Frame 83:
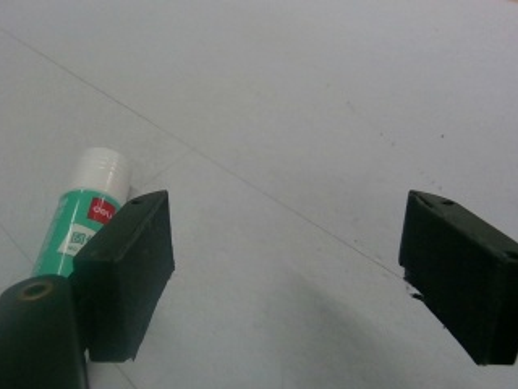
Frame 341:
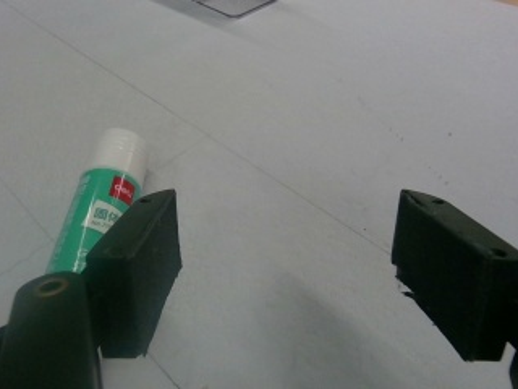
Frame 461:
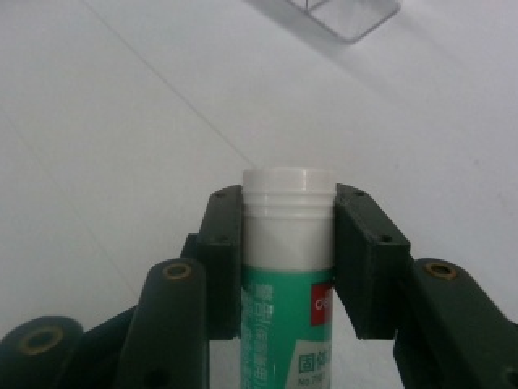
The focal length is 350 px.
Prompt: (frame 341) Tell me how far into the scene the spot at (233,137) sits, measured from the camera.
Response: Approx. 19.5 cm

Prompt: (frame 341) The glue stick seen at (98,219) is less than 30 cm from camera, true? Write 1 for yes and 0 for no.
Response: 1

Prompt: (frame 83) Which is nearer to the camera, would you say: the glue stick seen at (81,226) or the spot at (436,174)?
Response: The glue stick seen at (81,226)

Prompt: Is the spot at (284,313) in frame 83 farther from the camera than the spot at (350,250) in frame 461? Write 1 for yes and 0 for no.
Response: 1

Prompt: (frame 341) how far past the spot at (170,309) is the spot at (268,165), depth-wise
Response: Approx. 4.7 cm

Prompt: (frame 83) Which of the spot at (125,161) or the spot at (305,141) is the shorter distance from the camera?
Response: The spot at (125,161)

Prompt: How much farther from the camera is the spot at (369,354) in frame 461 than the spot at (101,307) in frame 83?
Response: 9.3 cm

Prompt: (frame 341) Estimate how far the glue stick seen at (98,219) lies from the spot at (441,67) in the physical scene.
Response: Approx. 24.1 cm

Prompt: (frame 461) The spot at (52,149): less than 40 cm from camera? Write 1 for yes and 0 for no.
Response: 1

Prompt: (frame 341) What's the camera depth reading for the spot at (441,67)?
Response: Approx. 24.6 cm

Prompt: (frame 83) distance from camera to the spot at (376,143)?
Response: Approx. 19.2 cm

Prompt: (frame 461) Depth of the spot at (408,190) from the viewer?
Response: Approx. 19.5 cm

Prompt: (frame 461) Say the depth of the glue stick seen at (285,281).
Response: Approx. 8.8 cm

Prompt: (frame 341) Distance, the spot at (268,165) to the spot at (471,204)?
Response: Approx. 10.1 cm

